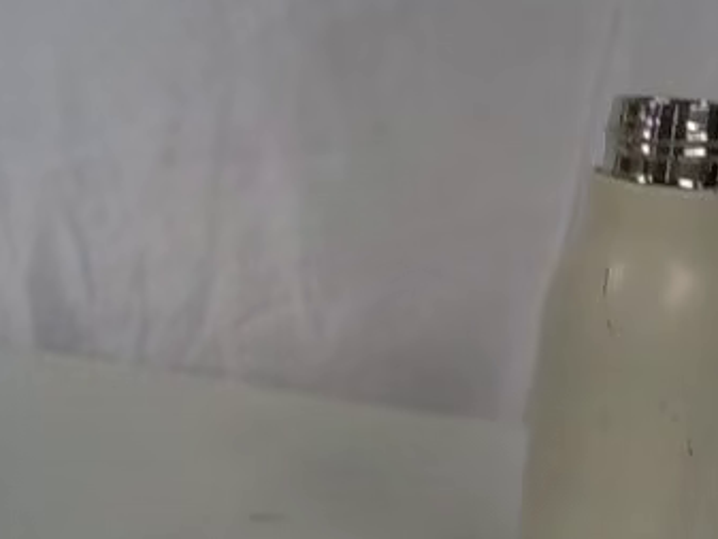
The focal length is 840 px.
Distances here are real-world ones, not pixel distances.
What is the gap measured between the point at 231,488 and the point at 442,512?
0.12 metres

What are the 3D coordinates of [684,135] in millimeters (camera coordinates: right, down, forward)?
(88, -37, 224)

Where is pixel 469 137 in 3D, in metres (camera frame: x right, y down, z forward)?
(0.077, -0.089, 0.583)

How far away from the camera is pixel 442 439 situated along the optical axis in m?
0.55

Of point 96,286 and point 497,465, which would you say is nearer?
point 497,465

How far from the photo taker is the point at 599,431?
0.24 m

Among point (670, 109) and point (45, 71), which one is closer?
point (670, 109)

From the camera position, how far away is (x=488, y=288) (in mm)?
600

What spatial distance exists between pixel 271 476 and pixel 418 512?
0.10 meters

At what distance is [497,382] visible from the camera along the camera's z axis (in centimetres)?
61.2

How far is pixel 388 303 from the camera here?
0.63 meters

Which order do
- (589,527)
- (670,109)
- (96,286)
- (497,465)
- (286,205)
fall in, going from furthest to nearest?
(96,286)
(286,205)
(497,465)
(589,527)
(670,109)

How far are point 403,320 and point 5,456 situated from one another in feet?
0.92

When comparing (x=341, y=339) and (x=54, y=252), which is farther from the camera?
(x=54, y=252)

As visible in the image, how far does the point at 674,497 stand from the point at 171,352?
1.747 feet

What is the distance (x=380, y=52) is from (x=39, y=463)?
0.34 m

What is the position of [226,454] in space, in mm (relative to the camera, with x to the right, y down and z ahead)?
(-82, 116, 527)

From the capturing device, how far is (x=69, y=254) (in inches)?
28.40

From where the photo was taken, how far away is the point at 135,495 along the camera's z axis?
18.91 inches

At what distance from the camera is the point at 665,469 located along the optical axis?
23.6cm

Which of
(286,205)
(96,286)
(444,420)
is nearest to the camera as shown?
(444,420)

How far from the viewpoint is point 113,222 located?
70.0 cm

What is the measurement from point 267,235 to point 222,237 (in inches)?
1.50
